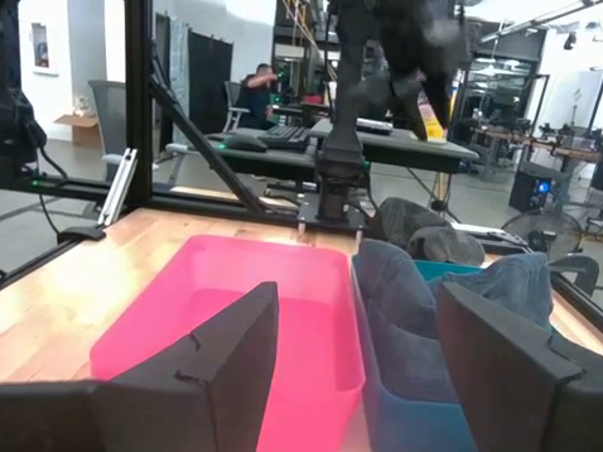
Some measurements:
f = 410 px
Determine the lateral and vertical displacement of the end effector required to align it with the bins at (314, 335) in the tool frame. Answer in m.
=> Left: 0.022 meters, down: 0.210 meters.
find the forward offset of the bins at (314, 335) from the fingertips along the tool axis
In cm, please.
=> 28.2 centimeters.
